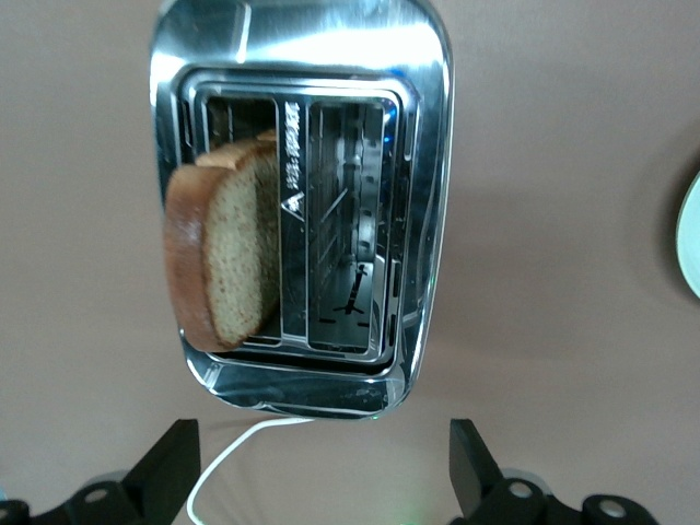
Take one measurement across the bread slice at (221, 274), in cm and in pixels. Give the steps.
Real span ≈ 10.2 cm
Endpoints: (220, 148), (222, 350)
Span in pixels = √((222 − 220)² + (350 − 148)²) = 202 px
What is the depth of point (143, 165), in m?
0.41
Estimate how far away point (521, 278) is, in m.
0.41
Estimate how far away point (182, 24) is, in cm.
19.3
